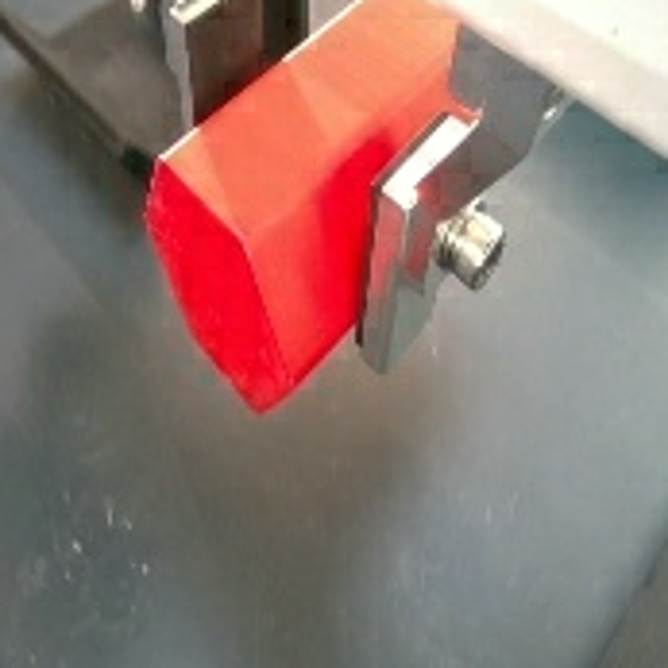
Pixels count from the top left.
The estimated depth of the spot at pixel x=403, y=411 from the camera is 22.0 centimetres.
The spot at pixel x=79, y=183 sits 26.8 centimetres from the camera.
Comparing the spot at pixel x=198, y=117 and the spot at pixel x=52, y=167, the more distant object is the spot at pixel x=52, y=167.
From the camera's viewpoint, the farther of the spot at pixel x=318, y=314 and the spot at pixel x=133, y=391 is the spot at pixel x=133, y=391.
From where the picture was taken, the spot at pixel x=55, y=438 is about 20.7 centimetres away.
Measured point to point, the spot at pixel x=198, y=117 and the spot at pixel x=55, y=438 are 11.4 centimetres apart.
